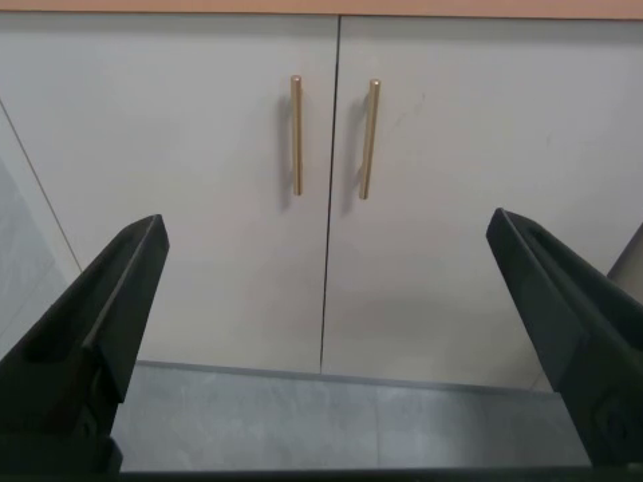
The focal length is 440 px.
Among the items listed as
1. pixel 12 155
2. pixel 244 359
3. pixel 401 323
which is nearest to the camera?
pixel 12 155

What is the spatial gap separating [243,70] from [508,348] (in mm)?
607

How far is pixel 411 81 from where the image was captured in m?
0.44

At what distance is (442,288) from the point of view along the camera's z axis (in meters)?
0.64

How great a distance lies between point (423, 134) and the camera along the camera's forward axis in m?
0.48

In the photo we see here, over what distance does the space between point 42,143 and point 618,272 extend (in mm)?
771

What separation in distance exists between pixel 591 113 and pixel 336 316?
0.44 m

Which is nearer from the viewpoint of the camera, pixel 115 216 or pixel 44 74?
pixel 44 74

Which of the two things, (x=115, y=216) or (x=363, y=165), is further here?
(x=115, y=216)

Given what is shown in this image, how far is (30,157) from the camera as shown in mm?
525

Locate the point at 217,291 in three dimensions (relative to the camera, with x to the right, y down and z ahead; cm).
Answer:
(-16.7, 8.1, 67.4)

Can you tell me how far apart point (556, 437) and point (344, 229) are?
0.65m

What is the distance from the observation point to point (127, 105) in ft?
1.55

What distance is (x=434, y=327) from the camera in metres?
0.71

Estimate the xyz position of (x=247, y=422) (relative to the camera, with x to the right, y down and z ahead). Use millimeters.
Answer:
(-152, 366, 850)

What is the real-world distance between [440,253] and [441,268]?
0.03m

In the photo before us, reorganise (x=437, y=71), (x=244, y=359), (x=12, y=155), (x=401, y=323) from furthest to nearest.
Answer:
(x=244, y=359) → (x=401, y=323) → (x=12, y=155) → (x=437, y=71)

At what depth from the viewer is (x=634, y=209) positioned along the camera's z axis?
532 mm

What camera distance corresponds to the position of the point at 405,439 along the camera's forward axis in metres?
0.84

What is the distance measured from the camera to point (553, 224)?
0.55 metres

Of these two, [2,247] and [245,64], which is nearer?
[245,64]

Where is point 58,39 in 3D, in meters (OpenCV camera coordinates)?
(-0.272, -0.209, 0.427)

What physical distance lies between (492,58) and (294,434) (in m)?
0.73
